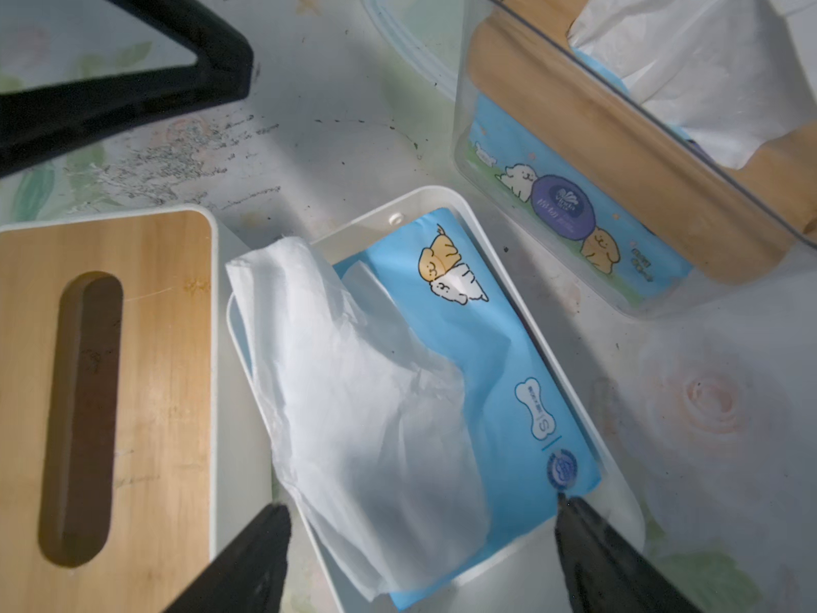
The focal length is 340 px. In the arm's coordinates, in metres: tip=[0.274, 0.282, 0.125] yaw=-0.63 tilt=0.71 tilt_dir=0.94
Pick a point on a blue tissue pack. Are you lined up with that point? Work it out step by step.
Blue tissue pack: at (482, 361)
Spot straight below the gripper: (416, 490)
Error right in the picture ≈ 0.028 m
Error up in the picture ≈ 0.045 m
Picture right, in the arm's axes = (cos(yaw), sin(yaw)) = (cos(-0.63), sin(-0.63)) = (0.808, -0.589)
Picture up, in the arm's axes = (-sin(yaw), cos(yaw)) = (0.589, 0.808)
Move = error right × picture right + error up × picture up = 0.028 × (0.808, -0.589) + 0.045 × (0.589, 0.808) = (0.049, 0.020) m
Goal = tip + move = (0.274, 0.282) + (0.049, 0.020) = (0.323, 0.302) m
Distance to move = √(0.049² + 0.020²) = 0.053 m
Lined up (within 0.02 m)? 0.053 ≥ 0.02, so no
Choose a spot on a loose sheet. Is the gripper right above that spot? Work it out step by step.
Loose sheet: at (360, 404)
Spot straight below the gripper: (416, 490)
Error right in the picture ≈ -0.020 m
Error up in the picture ≈ 0.027 m
Picture right, in the arm's axes = (cos(yaw), sin(yaw)) = (cos(-0.63), sin(-0.63)) = (0.808, -0.589)
Picture up, in the arm's axes = (-sin(yaw), cos(yaw)) = (0.589, 0.808)
Move = error right × picture right + error up × picture up = -0.020 × (0.808, -0.589) + 0.027 × (0.589, 0.808) = (0.000, 0.034) m
Goal = tip + move = (0.274, 0.282) + (0.000, 0.034) = (0.274, 0.316) m
Distance to move = √(0.000² + 0.034²) = 0.034 m
Lined up (within 0.02 m)? 0.034 ≥ 0.02, so no
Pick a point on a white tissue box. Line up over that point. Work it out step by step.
White tissue box: at (401, 213)
Spot straight below the gripper: (416, 490)
Error right in the picture ≈ -0.008 m
Error up in the picture ≈ 0.114 m
Picture right, in the arm's axes = (cos(yaw), sin(yaw)) = (cos(-0.63), sin(-0.63)) = (0.808, -0.589)
Picture up, in the arm's axes = (-sin(yaw), cos(yaw)) = (0.589, 0.808)
Move = error right × picture right + error up × picture up = -0.008 × (0.808, -0.589) + 0.114 × (0.589, 0.808) = (0.061, 0.097) m
Goal = tip + move = (0.274, 0.282) + (0.061, 0.097) = (0.335, 0.379) m
Distance to move = √(0.061² + 0.097²) = 0.115 m
Lined up to begin with (within 0.02 m)? 0.115 ≥ 0.02, so no
